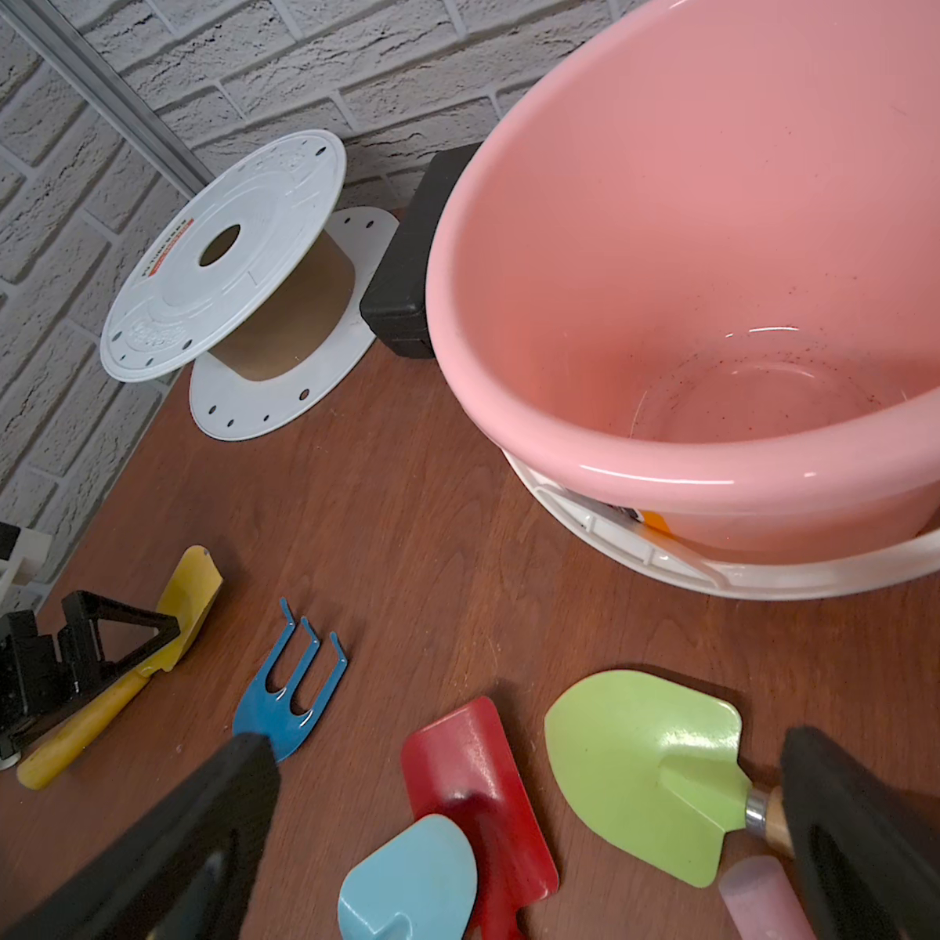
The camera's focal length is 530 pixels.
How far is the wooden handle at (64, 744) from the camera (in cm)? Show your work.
Actual size ≈ 12.4 cm
Endpoints: (22, 784), (141, 674)
Size in pixels = √((141 - 22)² + (784 - 674)²) = 162 px
Depth = focal length × actual size / size in pixels = 530 × 12.4 / 162 = 40.6 cm
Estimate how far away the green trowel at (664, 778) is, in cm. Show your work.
Actual size ≈ 8.4 cm
Endpoints: (583, 821), (739, 740)
Size in pixels = √((739 - 583)² + (821 - 740)²) = 176 px
Depth = focal length × actual size / size in pixels = 530 × 8.4 / 176 = 25.3 cm
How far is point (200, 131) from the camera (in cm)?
60.8
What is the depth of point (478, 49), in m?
0.468
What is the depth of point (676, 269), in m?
0.278
